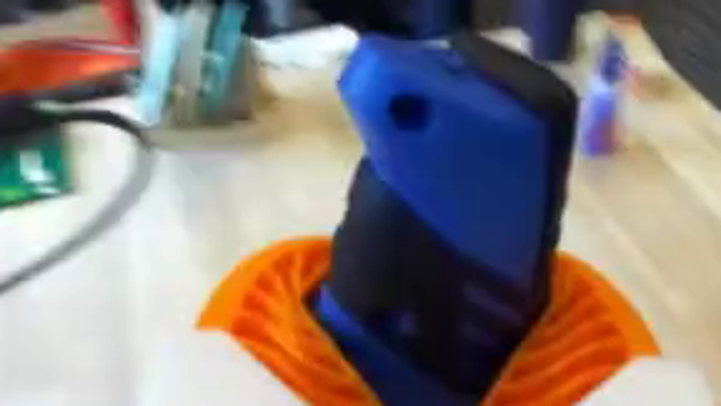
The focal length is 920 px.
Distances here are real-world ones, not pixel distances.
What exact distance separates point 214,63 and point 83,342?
300 mm

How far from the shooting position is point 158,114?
2.811 ft

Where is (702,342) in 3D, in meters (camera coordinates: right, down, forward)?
(0.234, 0.095, 0.615)

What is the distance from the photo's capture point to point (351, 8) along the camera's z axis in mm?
2965

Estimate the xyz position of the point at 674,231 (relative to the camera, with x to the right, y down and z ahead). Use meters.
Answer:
(0.248, 0.023, 0.710)

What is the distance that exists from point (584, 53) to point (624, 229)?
29.2cm

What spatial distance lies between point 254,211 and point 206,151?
0.339ft

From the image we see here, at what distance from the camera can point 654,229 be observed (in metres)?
0.714

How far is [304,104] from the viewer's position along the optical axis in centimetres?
89.7

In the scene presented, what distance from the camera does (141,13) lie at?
1.199m

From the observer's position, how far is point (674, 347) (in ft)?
2.006

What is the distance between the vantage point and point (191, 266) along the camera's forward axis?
2.334 ft

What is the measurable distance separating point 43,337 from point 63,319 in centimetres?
1.9

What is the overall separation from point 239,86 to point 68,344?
0.308 meters

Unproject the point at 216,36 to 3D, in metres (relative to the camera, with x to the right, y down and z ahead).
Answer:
(-0.133, -0.155, 0.860)

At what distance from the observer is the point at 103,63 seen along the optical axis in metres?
1.158

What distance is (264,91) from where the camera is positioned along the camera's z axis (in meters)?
0.917
